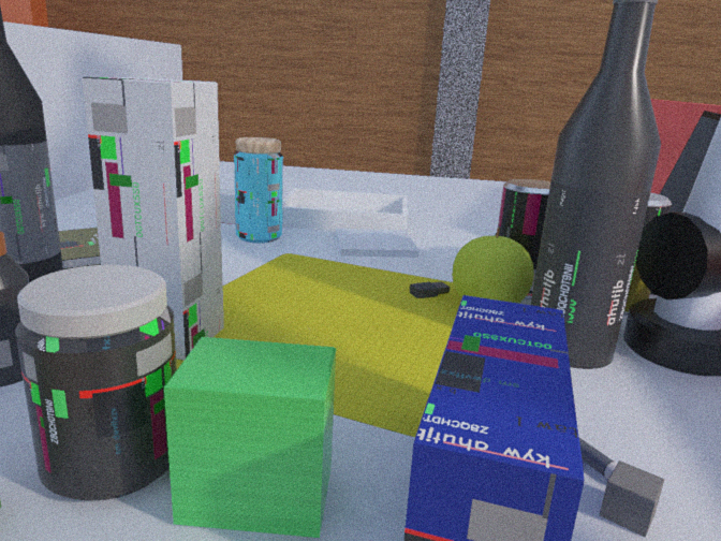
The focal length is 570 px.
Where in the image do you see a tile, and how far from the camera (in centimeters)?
(376,243), 77.0 centimeters

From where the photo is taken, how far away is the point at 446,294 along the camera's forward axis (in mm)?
625

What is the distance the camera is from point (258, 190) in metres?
0.744

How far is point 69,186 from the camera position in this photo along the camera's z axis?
3.212 feet

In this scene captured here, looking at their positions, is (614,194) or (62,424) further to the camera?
(614,194)

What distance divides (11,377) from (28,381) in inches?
5.95

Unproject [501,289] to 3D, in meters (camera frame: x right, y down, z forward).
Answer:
(0.136, 0.018, 0.547)

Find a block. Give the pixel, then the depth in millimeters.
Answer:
[251, 436], 270 millimeters

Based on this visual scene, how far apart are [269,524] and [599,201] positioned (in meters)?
0.327

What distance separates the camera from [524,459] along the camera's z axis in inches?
8.35

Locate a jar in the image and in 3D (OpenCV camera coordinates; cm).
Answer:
(259,189), at (-13.4, -10.7, 74.4)

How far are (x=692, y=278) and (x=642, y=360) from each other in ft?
0.284

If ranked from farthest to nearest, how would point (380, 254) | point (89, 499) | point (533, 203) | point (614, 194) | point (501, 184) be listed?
point (501, 184), point (380, 254), point (533, 203), point (614, 194), point (89, 499)

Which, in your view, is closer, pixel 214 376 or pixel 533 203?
pixel 214 376

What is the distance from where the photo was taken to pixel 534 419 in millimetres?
238

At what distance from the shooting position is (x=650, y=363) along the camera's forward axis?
496mm

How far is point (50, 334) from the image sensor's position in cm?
27.0

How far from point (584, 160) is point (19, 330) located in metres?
0.391

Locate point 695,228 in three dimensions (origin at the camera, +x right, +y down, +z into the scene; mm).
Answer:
(266, -34, 452)

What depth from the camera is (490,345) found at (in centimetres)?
30.3
